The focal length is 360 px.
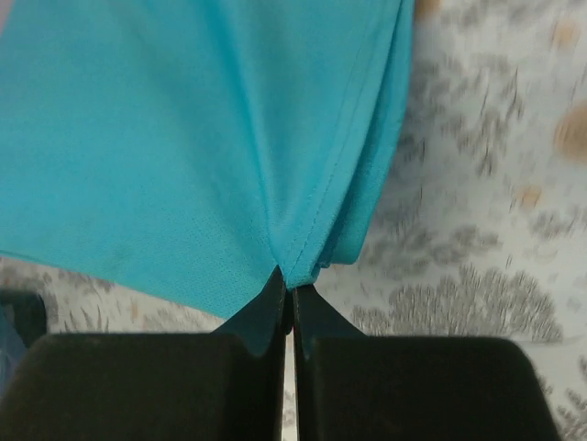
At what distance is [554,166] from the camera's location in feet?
0.752

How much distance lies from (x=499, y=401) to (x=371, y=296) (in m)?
0.262

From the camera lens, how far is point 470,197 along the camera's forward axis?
254 millimetres

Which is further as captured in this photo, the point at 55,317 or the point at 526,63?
the point at 55,317

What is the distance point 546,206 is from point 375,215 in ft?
0.374

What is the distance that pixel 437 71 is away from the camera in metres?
0.275

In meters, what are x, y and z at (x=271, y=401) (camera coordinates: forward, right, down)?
(0.054, -0.003, 0.027)

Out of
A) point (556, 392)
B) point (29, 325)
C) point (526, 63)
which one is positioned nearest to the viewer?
point (556, 392)

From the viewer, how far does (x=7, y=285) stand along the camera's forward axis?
63.9 centimetres

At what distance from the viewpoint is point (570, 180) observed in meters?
0.224

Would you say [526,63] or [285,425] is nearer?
[285,425]

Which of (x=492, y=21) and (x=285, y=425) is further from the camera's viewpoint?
(x=492, y=21)

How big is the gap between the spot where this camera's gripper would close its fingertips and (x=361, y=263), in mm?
153

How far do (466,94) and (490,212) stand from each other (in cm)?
8.9

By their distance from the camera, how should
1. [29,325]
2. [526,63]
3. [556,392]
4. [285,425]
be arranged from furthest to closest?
[29,325] > [526,63] > [556,392] > [285,425]

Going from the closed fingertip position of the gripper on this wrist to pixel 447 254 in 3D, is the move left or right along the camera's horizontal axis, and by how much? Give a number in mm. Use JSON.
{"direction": "right", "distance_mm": 111}

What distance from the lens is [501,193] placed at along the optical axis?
0.799 ft

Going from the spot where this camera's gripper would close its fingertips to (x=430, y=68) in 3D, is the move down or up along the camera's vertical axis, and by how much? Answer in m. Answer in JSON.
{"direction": "up", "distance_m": 0.140}

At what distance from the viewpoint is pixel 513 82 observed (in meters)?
0.247

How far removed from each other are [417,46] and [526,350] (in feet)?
0.770

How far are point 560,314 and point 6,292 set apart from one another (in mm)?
716

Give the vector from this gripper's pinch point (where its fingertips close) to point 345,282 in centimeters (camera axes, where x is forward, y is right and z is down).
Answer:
(14.8, 4.4, 2.8)

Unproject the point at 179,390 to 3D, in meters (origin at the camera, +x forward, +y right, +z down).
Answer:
(0.031, -0.010, 0.014)

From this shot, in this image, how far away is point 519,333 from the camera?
0.753ft

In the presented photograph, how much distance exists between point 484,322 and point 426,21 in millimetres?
232

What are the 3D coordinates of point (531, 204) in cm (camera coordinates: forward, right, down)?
(23.4, 15.6, -1.3)

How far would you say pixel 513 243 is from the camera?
0.777 feet
